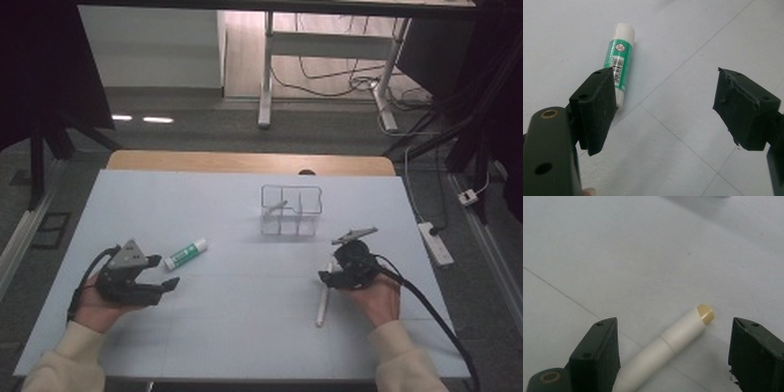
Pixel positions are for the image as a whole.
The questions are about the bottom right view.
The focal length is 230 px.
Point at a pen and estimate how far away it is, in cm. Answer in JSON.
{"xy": [663, 347], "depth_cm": 11.3}
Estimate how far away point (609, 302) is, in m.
0.127
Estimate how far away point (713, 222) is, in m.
0.139
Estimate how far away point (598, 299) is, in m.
0.127
